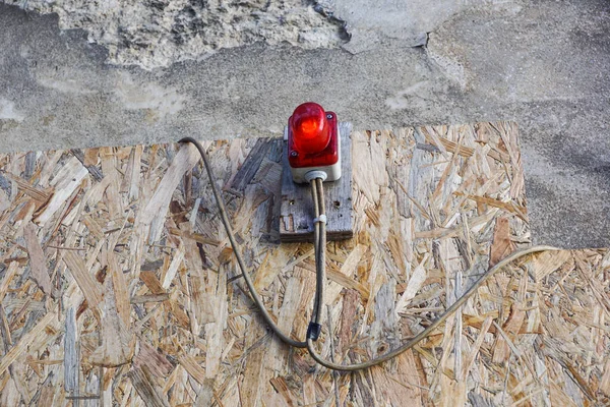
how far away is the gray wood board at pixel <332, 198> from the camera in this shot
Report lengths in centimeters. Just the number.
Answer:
154.5
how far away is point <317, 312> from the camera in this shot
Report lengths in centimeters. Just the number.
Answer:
145.7
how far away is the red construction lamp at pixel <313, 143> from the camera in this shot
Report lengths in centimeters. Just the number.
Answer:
149.0
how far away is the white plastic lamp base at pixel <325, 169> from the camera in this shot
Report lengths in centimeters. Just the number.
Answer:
152.3
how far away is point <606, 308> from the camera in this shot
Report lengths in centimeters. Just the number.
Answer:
147.8
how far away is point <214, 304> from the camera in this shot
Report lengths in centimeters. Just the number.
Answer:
152.0
